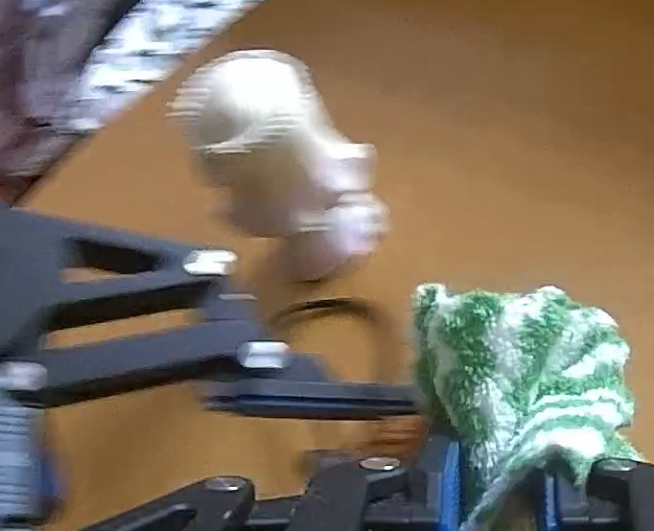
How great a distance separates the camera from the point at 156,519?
0.283ft

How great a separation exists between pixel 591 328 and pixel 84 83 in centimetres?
92.3

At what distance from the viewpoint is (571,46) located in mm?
309

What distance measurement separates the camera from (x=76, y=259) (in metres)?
0.176

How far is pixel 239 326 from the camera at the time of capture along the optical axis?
6.97 inches

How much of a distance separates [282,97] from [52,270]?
9.1 cm

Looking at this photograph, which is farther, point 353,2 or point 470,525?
point 353,2

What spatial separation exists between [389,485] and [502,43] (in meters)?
0.278

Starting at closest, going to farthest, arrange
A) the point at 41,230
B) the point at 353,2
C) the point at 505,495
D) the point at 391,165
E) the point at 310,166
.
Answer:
1. the point at 505,495
2. the point at 41,230
3. the point at 310,166
4. the point at 391,165
5. the point at 353,2

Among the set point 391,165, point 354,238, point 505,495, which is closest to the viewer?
point 505,495

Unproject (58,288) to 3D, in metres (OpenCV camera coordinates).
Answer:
(-0.068, 0.005, 0.169)

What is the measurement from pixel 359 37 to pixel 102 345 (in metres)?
0.266

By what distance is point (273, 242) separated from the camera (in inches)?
11.89

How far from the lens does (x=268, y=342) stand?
17.8 cm

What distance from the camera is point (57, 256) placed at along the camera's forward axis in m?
0.172

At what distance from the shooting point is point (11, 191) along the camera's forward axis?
1036 mm

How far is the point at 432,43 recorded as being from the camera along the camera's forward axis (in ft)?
1.151

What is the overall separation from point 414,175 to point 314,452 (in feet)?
0.408

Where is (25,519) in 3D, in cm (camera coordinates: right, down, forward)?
(-7.3, 5.7, 14.8)

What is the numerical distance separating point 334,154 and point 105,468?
0.150 meters

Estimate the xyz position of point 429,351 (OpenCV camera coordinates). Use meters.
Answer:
(0.020, 0.017, 0.136)

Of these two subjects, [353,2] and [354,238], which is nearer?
[354,238]

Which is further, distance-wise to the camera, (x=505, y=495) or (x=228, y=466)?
(x=228, y=466)
